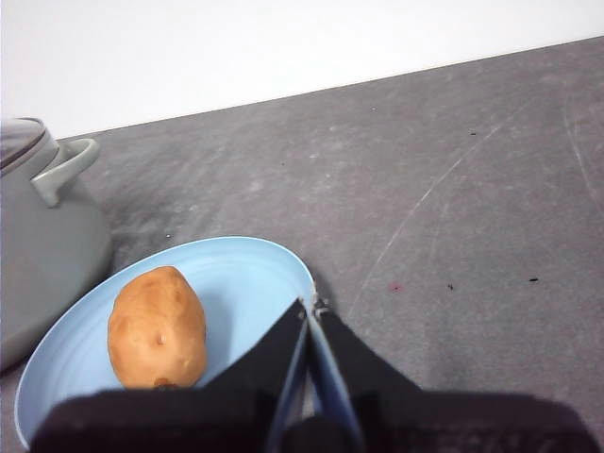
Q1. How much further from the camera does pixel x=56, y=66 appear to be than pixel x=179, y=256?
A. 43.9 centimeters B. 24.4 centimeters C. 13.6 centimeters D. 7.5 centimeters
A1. A.

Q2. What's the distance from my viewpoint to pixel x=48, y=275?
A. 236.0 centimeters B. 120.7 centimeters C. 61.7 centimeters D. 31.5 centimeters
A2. D.

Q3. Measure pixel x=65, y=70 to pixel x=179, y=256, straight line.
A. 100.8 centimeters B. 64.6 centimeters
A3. B.

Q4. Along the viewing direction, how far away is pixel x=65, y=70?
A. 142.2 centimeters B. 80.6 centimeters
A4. B.

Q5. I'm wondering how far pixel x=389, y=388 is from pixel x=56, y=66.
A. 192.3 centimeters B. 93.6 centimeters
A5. B.

